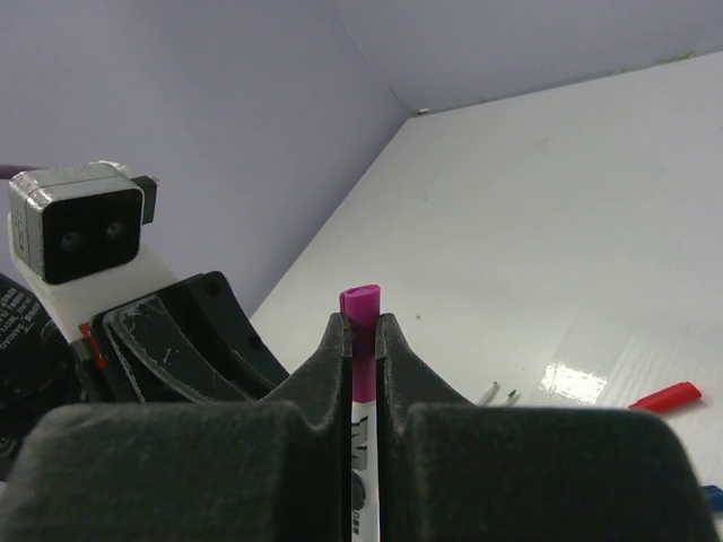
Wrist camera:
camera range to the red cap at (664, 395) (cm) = 28.4
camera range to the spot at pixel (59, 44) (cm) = 59.6
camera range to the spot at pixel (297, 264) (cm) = 78.9
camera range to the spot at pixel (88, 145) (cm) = 63.5
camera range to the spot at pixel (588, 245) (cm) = 41.0
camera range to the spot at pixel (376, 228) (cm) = 68.7
